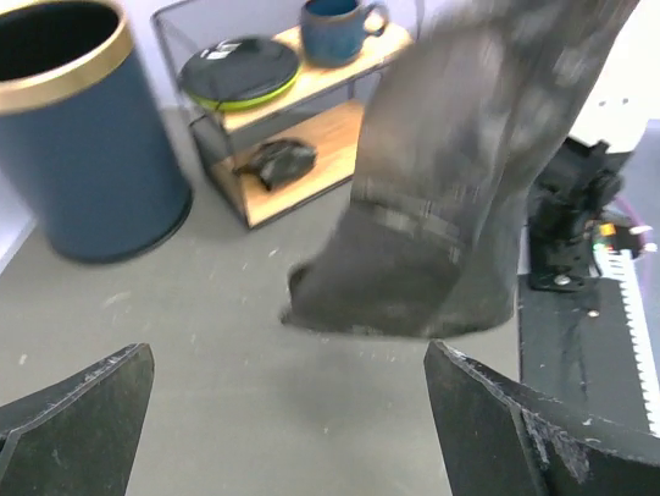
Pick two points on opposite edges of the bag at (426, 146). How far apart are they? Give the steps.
True size ≈ 8.2 cm
Edge pixels: (363, 121), (528, 188)
Size in pixels = √((528 - 363)² + (188 - 121)²) = 178 px
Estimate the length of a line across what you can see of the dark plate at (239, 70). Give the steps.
True size ≈ 14.6 cm
Edge pixels: (184, 92), (298, 54)
Size in pixels = √((298 - 184)² + (92 - 54)²) = 120 px
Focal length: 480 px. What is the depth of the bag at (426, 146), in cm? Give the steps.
Distance = focal length · true size / size in pixels = 480 · 8.2 / 178 = 22.1 cm
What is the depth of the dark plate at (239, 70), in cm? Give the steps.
Distance = focal length · true size / size in pixels = 480 · 14.6 / 120 = 58.4 cm
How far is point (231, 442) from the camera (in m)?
0.504
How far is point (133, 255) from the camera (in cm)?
67.8
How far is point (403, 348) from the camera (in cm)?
54.4
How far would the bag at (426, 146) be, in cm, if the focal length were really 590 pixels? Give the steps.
Distance = focal length · true size / size in pixels = 590 · 8.2 / 178 = 27.2 cm
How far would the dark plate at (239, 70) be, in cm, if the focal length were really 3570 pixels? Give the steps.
Distance = focal length · true size / size in pixels = 3570 · 14.6 / 120 = 434.4 cm
